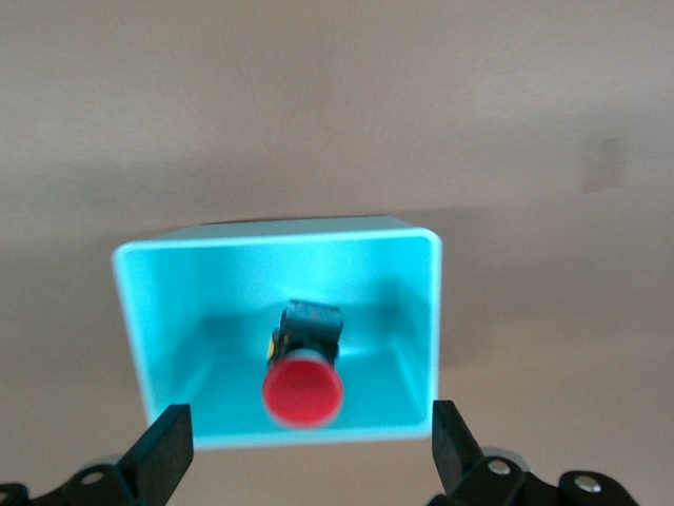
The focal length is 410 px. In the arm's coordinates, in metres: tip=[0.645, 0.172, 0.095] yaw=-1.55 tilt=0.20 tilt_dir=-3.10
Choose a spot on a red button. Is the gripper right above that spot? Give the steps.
Red button: at (303, 388)
Where the gripper would land: (318, 368)
Gap right in the image ≈ -0.007 m
Gap up in the image ≈ -0.008 m
Image right, in the arm's axes = (cos(yaw), sin(yaw)) = (cos(-1.55), sin(-1.55)) = (0.021, -1.000)
Image up, in the arm's axes = (-sin(yaw), cos(yaw)) = (1.000, 0.021)
Move = gap right × image right + gap up × image up = -0.007 × (0.021, -1.000) + (-0.008) × (1.000, 0.021) = (-0.008, 0.007) m
Goal = tip + move = (0.645, 0.172) + (-0.008, 0.007) = (0.637, 0.179) m
Distance to move = √((-0.008)² + 0.007²) = 0.011 m
Lined up (within 0.02 m)? 0.011 < 0.02, so yes
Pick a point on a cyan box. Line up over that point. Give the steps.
Cyan box: at (147, 316)
Where the gripper would land: (318, 368)
Gap right in the image ≈ -0.085 m
Gap up in the image ≈ 0.024 m
Image right, in the arm's axes = (cos(yaw), sin(yaw)) = (cos(-1.55), sin(-1.55)) = (0.021, -1.000)
Image up, in the arm's axes = (-sin(yaw), cos(yaw)) = (1.000, 0.021)
Move = gap right × image right + gap up × image up = -0.085 × (0.021, -1.000) + 0.024 × (1.000, 0.021) = (0.022, 0.086) m
Goal = tip + move = (0.645, 0.172) + (0.022, 0.086) = (0.667, 0.258) m
Distance to move = √(0.022² + 0.086²) = 0.089 m
Lined up before the move (within 0.02 m)? 0.089 ≥ 0.02, so no
